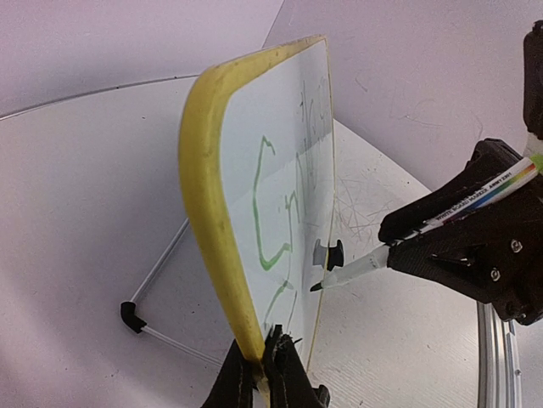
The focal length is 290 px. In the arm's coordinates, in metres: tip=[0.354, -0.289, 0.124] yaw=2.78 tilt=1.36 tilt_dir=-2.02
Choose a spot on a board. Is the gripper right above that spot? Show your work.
Board: pixel (257, 136)
Spot straight below the gripper: (265, 345)
Error right in the picture ≈ -0.027 m
Error up in the picture ≈ 0.020 m
Picture right, in the arm's axes = (cos(yaw), sin(yaw)) = (cos(2.78), sin(2.78)) = (-0.935, 0.354)
Picture up, in the arm's axes = (-sin(yaw), cos(yaw)) = (-0.354, -0.935)
Move = error right × picture right + error up × picture up = -0.027 × (-0.935, 0.354) + 0.020 × (-0.354, -0.935) = (0.018, -0.028) m
Target = tip + move = (0.354, -0.289) + (0.018, -0.028) = (0.372, -0.317) m
Distance to move = √(0.018² + (-0.028)²) = 0.033 m
Lined up (within 0.02 m)? 0.033 ≥ 0.02, so no
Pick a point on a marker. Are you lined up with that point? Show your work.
Marker: pixel (351, 271)
Spot straight below the gripper: (265, 345)
Error right in the picture ≈ 0.040 m
Error up in the picture ≈ 0.038 m
Picture right, in the arm's axes = (cos(yaw), sin(yaw)) = (cos(2.78), sin(2.78)) = (-0.935, 0.354)
Picture up, in the arm's axes = (-sin(yaw), cos(yaw)) = (-0.354, -0.935)
Move = error right × picture right + error up × picture up = 0.040 × (-0.935, 0.354) + 0.038 × (-0.354, -0.935) = (-0.051, -0.021) m
Target = tip + move = (0.354, -0.289) + (-0.051, -0.021) = (0.303, -0.310) m
Distance to move = √((-0.051)² + (-0.021)²) = 0.055 m
Lined up (within 0.02 m)? 0.055 ≥ 0.02, so no
